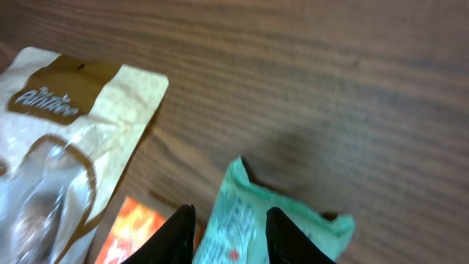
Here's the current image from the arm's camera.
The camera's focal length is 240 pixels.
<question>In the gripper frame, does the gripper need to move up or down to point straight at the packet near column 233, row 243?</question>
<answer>Move the gripper down.</answer>
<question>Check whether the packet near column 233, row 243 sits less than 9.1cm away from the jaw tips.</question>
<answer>Yep</answer>
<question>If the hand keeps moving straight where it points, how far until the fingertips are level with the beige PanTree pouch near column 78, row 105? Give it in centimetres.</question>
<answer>Still 9cm.</answer>
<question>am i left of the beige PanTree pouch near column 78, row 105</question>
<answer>Nope</answer>
